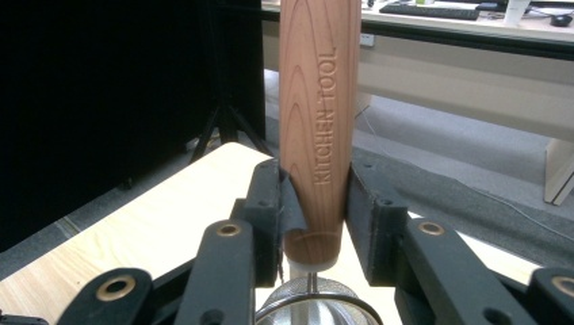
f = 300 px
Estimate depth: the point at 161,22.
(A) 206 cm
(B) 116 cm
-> (B)
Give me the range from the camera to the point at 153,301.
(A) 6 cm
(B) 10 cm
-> (A)
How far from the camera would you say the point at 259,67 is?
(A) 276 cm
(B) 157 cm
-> (B)
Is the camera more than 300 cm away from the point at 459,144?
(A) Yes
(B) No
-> (B)
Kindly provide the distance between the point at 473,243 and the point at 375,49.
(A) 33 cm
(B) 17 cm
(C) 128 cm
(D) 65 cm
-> (C)
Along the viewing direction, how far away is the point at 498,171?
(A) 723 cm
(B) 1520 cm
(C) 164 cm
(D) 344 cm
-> (C)
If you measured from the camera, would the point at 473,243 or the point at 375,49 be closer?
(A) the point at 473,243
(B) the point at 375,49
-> (A)
